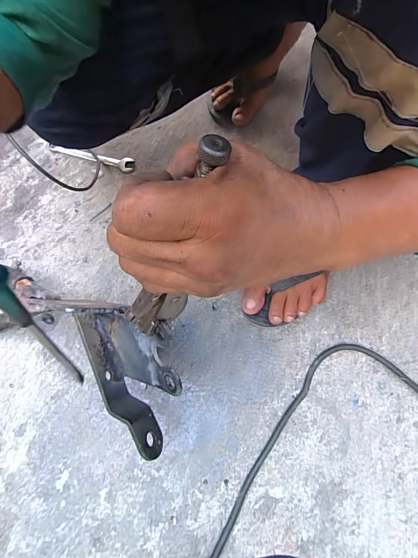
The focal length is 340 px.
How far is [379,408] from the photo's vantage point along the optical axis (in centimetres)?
44.1

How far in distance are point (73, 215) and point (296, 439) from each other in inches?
18.26

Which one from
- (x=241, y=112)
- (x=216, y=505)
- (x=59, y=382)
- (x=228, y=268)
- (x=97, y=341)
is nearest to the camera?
(x=228, y=268)

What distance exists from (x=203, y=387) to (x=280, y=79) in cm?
57.2

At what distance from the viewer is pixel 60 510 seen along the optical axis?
1.433 feet

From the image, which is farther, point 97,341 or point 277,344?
point 277,344

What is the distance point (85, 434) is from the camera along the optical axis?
1.499 ft

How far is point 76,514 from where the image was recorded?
0.43m

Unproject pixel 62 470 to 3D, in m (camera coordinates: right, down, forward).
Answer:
(-0.183, 0.236, 0.449)

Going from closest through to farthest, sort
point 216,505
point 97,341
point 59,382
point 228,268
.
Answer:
point 228,268 → point 97,341 → point 216,505 → point 59,382

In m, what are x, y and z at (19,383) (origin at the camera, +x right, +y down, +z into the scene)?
(-0.257, 0.140, 0.482)

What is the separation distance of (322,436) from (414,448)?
0.11 metres

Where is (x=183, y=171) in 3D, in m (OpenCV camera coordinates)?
(-0.014, -0.062, 0.190)

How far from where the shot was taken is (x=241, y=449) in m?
0.44

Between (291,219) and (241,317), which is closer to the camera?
(291,219)

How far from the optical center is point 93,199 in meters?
0.56

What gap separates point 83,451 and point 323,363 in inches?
13.00

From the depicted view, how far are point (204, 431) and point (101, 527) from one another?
0.16 meters

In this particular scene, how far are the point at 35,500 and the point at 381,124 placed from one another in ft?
1.76

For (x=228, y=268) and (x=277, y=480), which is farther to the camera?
(x=277, y=480)

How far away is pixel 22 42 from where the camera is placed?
0.22 m

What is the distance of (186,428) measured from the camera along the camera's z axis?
0.45 meters

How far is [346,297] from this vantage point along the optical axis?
0.48 meters
